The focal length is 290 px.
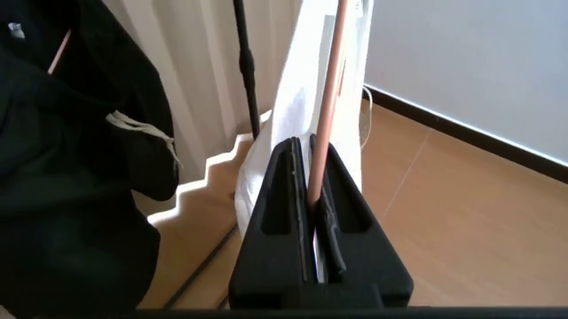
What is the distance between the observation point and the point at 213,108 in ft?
3.73

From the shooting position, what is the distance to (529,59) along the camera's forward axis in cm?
102.9

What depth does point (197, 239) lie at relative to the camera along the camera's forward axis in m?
1.20

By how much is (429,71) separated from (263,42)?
2.474 ft

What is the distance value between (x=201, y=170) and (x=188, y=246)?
328mm

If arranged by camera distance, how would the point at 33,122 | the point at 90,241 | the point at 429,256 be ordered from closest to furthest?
1. the point at 33,122
2. the point at 90,241
3. the point at 429,256

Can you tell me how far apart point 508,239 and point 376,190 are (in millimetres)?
529

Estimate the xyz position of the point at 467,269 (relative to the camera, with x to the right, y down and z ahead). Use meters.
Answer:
(0.711, 0.414, 1.071)

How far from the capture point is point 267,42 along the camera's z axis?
3.746 feet

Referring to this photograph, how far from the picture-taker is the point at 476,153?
1388 millimetres

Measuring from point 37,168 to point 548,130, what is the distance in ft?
5.20

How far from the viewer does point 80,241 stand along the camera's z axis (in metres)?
0.34

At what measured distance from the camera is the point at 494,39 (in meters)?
1.05

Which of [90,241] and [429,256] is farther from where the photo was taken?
[429,256]

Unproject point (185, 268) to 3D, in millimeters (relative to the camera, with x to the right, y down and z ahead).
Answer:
(-362, 425, 1132)

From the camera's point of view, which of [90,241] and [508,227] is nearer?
[90,241]

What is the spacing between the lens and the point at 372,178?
1369 mm

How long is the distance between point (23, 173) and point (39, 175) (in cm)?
1.2

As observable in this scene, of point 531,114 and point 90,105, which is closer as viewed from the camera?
point 90,105

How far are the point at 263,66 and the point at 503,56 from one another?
91.5 cm

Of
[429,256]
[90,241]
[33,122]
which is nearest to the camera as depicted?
[33,122]

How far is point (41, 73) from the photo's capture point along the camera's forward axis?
29.1cm

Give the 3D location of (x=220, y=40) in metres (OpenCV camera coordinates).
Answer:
(-0.192, -0.401, 0.975)
